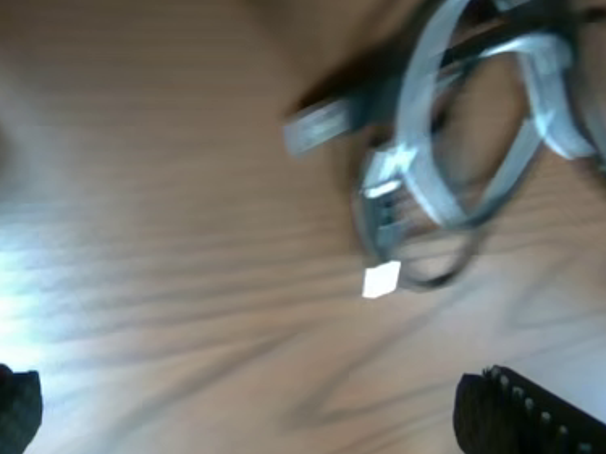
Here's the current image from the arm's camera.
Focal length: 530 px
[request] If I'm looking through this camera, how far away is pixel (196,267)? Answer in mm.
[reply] 160 millimeters.
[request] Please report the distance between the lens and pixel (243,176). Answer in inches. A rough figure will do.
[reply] 6 inches.
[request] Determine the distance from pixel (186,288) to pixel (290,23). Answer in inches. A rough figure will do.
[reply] 3 inches.
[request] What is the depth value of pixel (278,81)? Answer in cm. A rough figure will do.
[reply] 15 centimeters.
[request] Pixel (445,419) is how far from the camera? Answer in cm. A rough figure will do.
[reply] 31 centimeters.
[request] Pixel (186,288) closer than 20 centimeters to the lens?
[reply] Yes.
